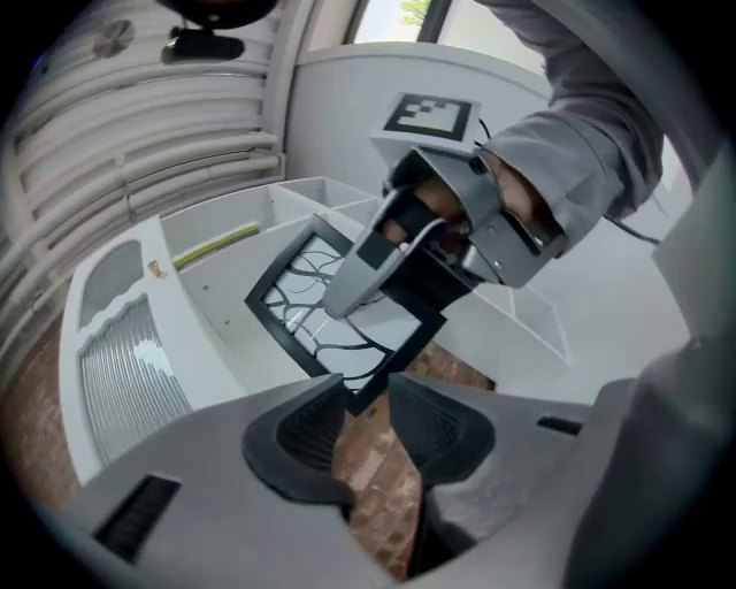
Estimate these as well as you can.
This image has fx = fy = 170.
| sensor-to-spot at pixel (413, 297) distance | 13.9 cm |
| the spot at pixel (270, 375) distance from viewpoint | 36.5 cm |
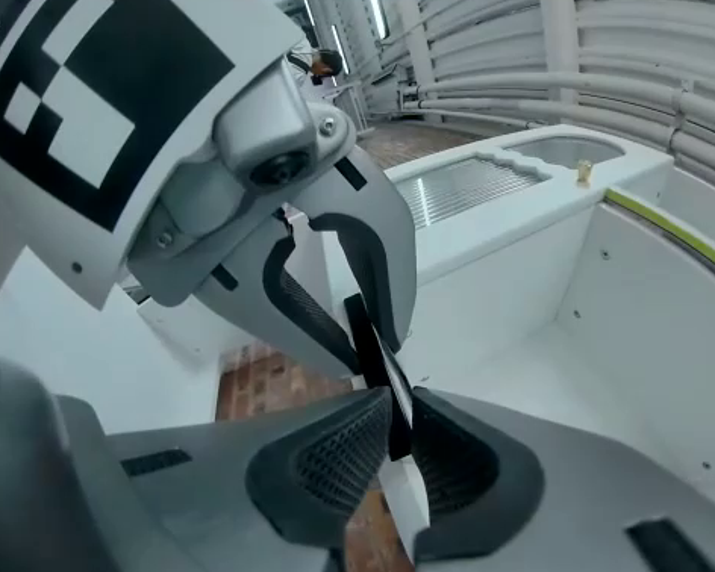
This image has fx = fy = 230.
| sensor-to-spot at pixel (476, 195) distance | 24.5 cm |
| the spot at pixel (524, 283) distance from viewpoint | 22.8 cm |
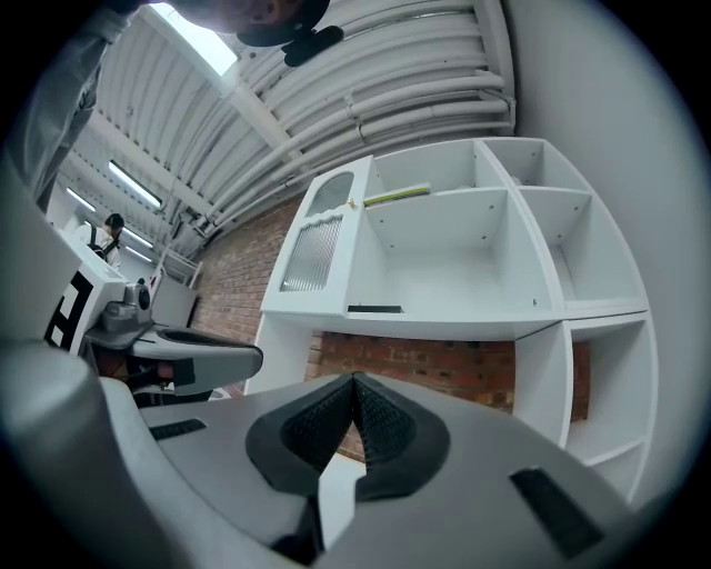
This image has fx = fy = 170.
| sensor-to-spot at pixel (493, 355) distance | 41.8 cm |
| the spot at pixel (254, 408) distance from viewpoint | 5.4 cm |
